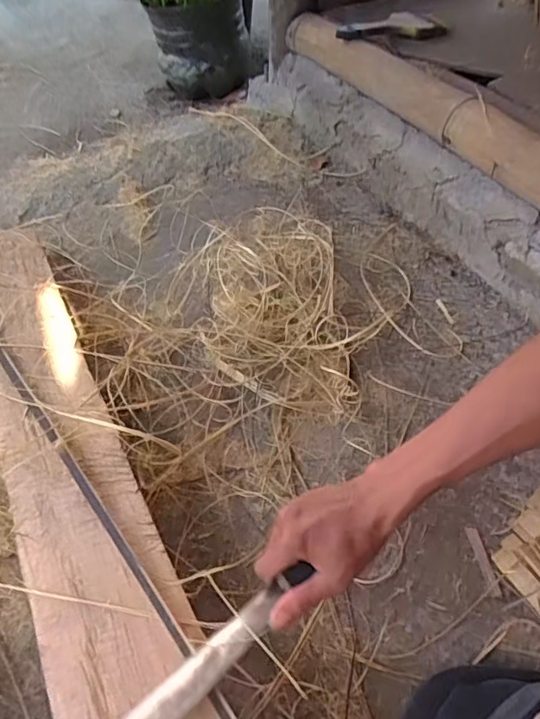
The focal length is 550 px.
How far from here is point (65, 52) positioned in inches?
61.63

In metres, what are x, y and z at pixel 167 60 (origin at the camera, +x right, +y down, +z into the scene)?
(-0.244, -0.709, 1.291)

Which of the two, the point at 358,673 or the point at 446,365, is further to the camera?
the point at 446,365

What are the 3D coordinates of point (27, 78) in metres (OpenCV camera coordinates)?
(-0.660, -0.766, 1.480)

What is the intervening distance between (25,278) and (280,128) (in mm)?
626

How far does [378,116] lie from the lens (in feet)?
3.206

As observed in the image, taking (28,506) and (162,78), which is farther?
(162,78)

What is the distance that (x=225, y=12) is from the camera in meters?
1.201

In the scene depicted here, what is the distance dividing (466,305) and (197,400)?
43.6 centimetres

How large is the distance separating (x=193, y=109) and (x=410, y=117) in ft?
1.908

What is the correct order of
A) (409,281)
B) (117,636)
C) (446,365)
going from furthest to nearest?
(409,281) > (446,365) > (117,636)

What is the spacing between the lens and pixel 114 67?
1453 millimetres

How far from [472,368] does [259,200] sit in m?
0.513

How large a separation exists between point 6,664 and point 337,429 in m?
0.433

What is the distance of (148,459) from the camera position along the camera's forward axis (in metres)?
0.647

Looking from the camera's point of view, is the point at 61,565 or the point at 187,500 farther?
the point at 187,500

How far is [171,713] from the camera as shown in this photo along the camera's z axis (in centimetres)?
40.1

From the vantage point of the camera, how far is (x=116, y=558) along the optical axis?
1.681 ft

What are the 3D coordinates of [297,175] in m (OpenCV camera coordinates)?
(0.053, -0.355, 1.052)

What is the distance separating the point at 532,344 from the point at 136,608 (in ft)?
1.291

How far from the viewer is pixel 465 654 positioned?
1.743 feet

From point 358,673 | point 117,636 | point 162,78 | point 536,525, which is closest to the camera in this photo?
point 117,636

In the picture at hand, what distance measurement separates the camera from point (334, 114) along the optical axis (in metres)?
1.064
